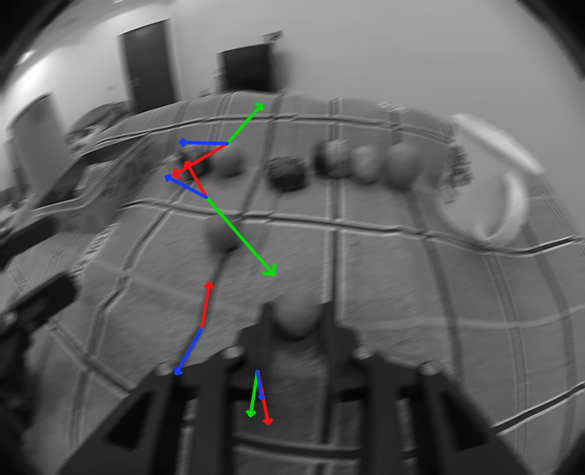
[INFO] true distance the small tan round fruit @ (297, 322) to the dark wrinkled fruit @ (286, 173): 13.7 centimetres.
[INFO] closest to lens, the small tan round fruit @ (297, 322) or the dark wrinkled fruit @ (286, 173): The small tan round fruit.
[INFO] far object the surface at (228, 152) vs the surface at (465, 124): The surface at (228, 152).
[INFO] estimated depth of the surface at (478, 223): 15.4 centimetres.
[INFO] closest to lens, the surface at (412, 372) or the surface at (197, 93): The surface at (412, 372).
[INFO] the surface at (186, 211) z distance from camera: 18.8 centimetres.
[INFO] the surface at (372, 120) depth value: 22.9 centimetres.
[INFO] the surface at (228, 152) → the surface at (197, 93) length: 349.3 centimetres.
